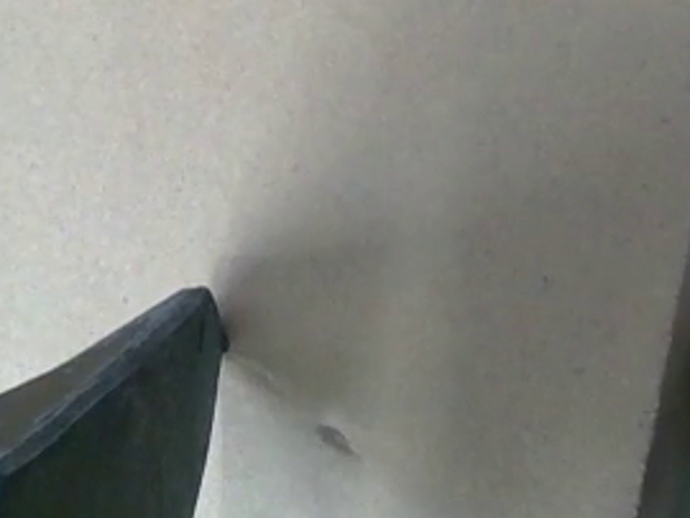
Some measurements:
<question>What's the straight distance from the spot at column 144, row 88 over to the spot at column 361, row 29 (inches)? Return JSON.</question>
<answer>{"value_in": 1.6}</answer>
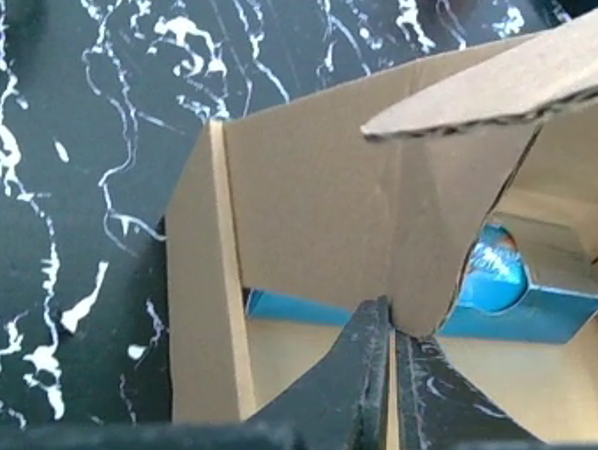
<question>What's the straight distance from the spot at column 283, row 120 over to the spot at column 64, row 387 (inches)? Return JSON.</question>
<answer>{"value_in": 4.7}</answer>
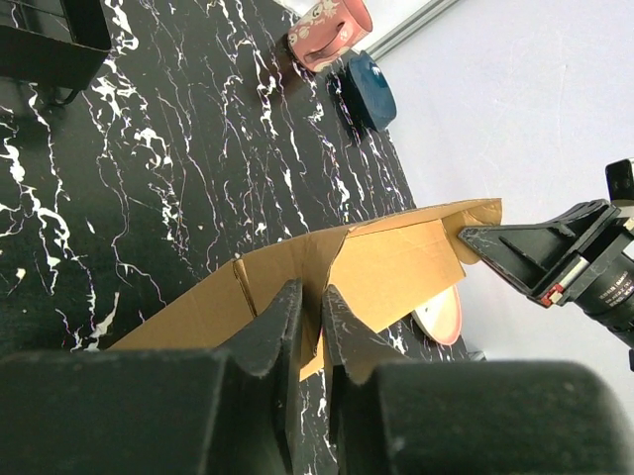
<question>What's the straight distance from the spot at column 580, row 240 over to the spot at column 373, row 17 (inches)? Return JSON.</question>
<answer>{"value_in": 27.6}</answer>
